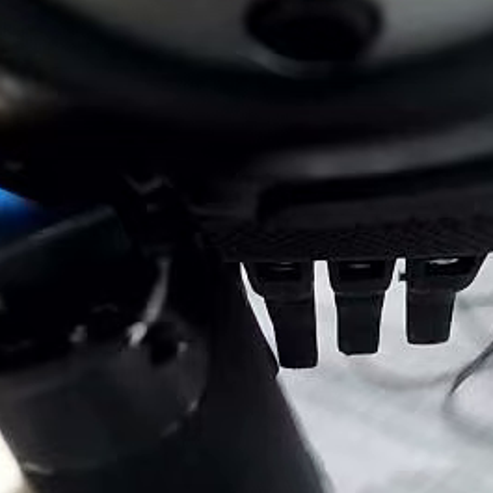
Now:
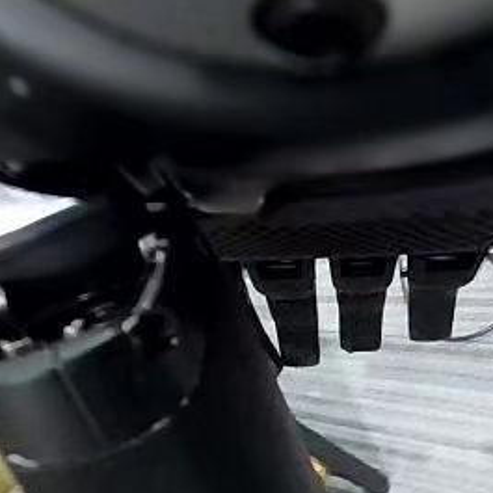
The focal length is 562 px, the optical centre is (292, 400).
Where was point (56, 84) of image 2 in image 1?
on the gripper
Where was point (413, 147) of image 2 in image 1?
on the gripper
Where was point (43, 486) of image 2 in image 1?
on the gripper
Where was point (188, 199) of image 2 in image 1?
on the gripper
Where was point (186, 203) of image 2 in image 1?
on the gripper
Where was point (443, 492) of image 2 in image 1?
out of view
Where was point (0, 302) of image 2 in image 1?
on the gripper
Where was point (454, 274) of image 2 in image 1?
on the gripper
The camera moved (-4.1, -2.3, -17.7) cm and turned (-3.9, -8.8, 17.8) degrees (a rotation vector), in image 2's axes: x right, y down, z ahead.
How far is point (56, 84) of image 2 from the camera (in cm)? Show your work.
Match in image 1: it moves with the camera, so can't triangulate
Depth by eye ≈ 4.6 cm
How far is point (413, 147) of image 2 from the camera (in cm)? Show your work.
Match in image 1: it moves with the camera, so can't triangulate
Depth by eye ≈ 5.2 cm
